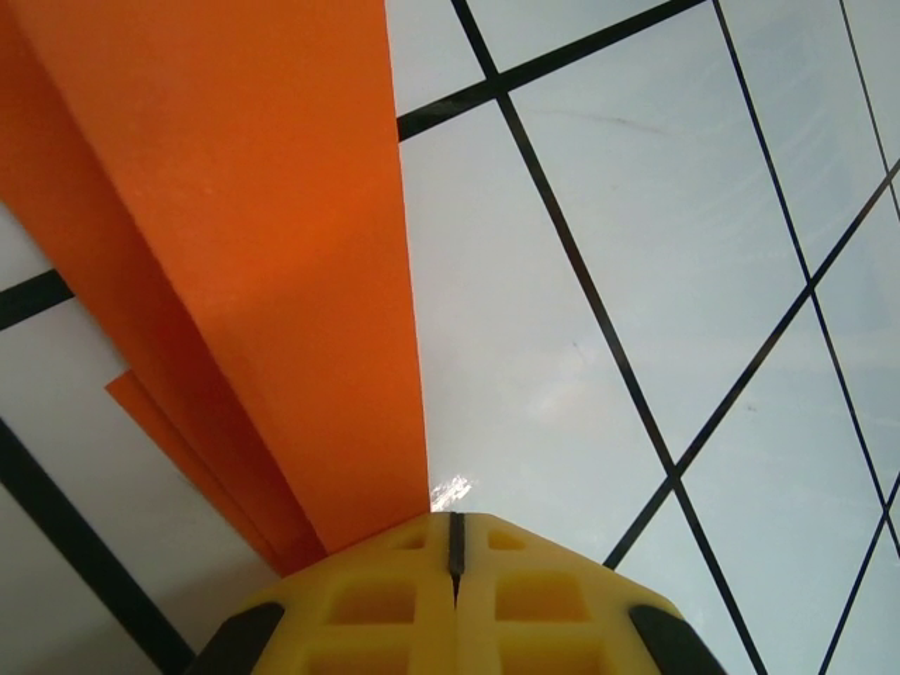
[request] In the wrist image, what vertical offset does the orange paper at (235, 118) have from the end effector's pointing axis? Reply in plain English.
[reply] For the arm to point straight at the orange paper at (235, 118), its up/down shift in the gripper's own frame is 6.7 centimeters up.
[request] How should I move, left or right, to get my gripper in line with the orange paper at (235, 118)? Reply in plain English.
[reply] For alignment with the orange paper at (235, 118), the direction of travel is left.
